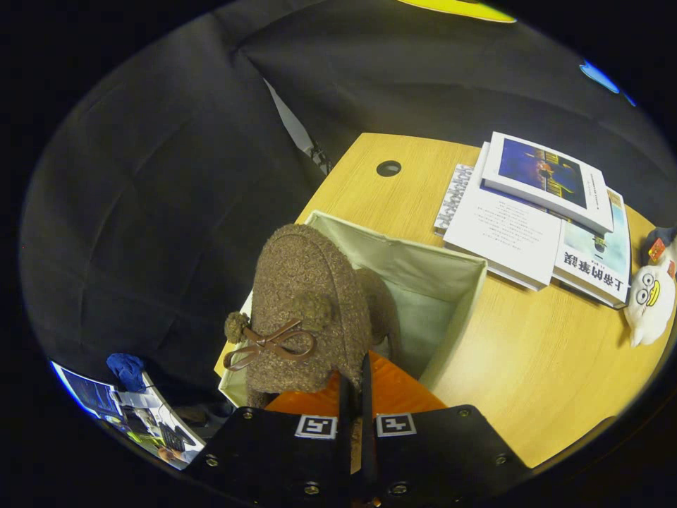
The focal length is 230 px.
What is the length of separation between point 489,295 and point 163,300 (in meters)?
0.913

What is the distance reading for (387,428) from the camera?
2.16 inches

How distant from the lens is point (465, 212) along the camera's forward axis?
0.295 m

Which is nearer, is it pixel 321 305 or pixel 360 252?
pixel 321 305

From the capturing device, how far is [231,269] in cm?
82.4

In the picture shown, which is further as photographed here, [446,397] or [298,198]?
[298,198]

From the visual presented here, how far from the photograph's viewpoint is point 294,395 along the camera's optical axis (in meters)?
0.087

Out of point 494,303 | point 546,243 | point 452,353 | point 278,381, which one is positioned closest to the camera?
point 278,381

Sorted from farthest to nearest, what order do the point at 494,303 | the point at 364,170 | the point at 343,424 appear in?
1. the point at 364,170
2. the point at 494,303
3. the point at 343,424

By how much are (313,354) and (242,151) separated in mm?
777

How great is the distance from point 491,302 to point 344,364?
11.54 inches

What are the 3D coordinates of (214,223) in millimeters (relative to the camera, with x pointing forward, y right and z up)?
(703, -422, 122)

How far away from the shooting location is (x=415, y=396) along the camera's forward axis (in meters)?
0.080

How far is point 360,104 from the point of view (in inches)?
20.57

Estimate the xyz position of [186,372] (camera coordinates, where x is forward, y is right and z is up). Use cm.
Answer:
(73.3, -69.8, -59.0)

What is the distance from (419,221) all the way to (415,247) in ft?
0.712

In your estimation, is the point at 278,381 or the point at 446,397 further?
the point at 446,397

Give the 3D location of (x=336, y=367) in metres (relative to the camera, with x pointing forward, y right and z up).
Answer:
(0.105, -0.002, -0.066)

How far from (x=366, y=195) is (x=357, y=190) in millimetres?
32

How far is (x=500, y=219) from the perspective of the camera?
0.268 meters

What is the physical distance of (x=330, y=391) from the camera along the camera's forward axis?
0.091m

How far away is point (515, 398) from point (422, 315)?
0.227 m

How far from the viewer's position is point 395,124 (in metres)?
0.536
